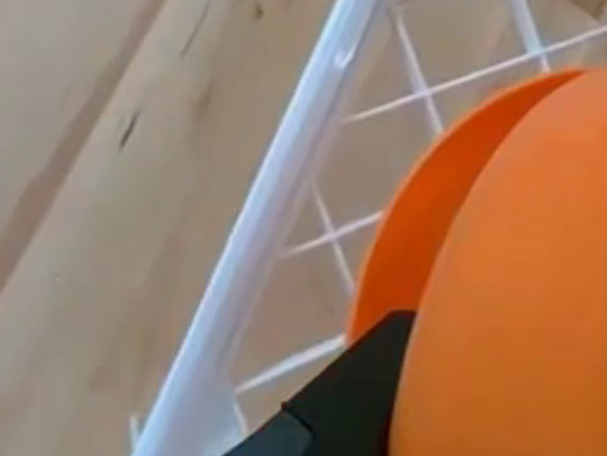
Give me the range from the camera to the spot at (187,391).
172 millimeters
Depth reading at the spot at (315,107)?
178 millimeters
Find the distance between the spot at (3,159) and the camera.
313 millimeters
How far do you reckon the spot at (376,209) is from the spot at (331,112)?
161 millimeters
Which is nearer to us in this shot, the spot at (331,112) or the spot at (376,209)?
The spot at (331,112)
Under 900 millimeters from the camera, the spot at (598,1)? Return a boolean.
True
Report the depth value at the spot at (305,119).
177 millimeters
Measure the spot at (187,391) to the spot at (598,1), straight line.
294 millimeters
